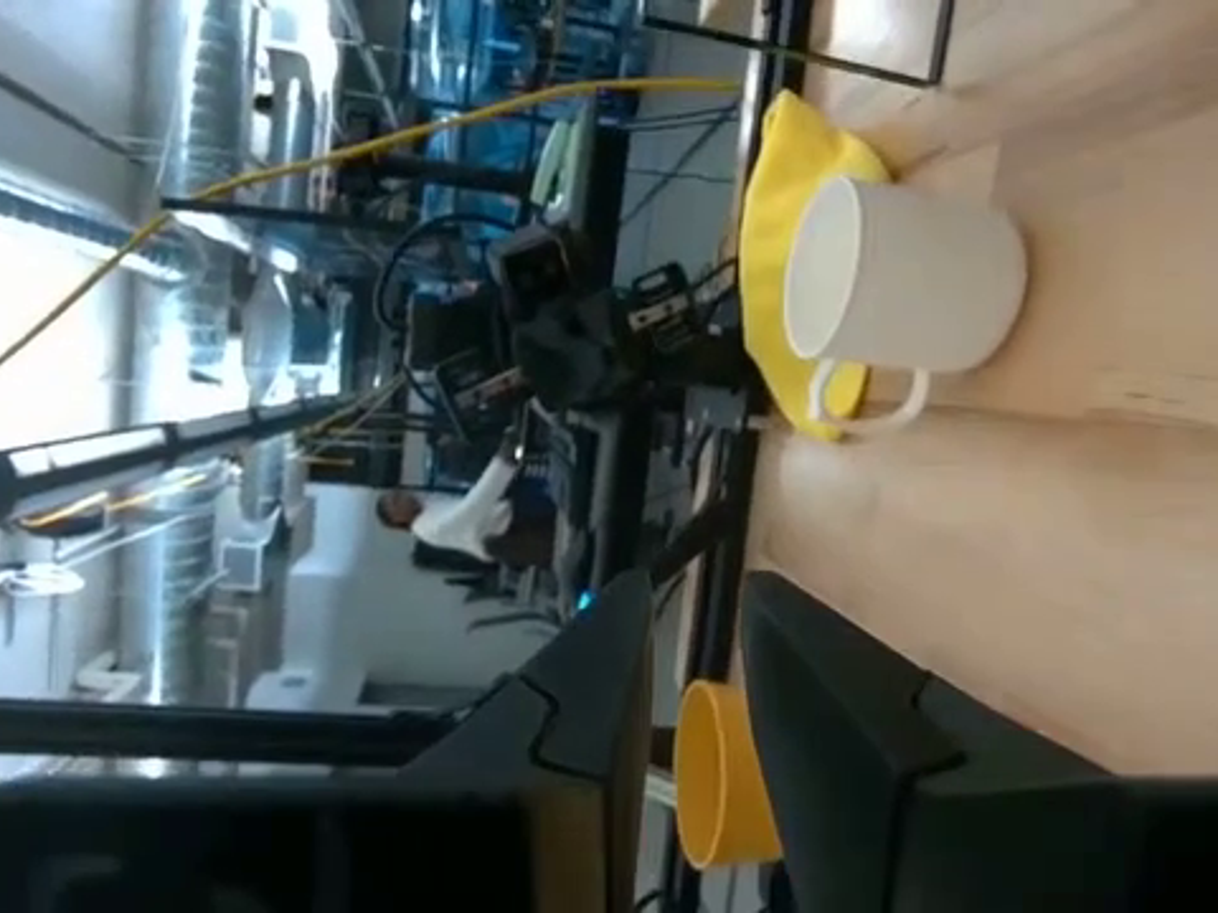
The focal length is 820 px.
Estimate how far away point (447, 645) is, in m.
5.070
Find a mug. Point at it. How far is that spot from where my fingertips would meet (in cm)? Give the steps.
Where the fingertips would meet: pixel (705, 601), depth ~ 10.9 cm
Mug: pixel (904, 277), depth ~ 35.6 cm
Ahead = object depth - fingertip depth = 35.6 - 10.9 = 24.7 cm
Right of the fingertips ~ 11.1 cm
Down from the fingertips ~ -9.9 cm
Distance = sqrt(ahead**2 + right**2 + down**2) = sqrt(24.7**2 + 11.1**2 + (-9.9)**2) = 28.8 cm
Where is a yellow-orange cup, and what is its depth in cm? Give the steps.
Position in the image: (724, 807)
Edges: (693, 683), (735, 863)
Apparent span = sqrt((735 - 693)**2 + (863 - 683)**2) = 185 px
Actual span ~ 8.6 cm
Distance = focal length * actual span / apparent span = 820 * 8.6 / 185 = 38.1 cm
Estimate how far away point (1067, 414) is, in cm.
34.4
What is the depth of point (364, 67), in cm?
434.2
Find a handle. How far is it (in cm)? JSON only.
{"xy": [858, 427], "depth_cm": 49.2}
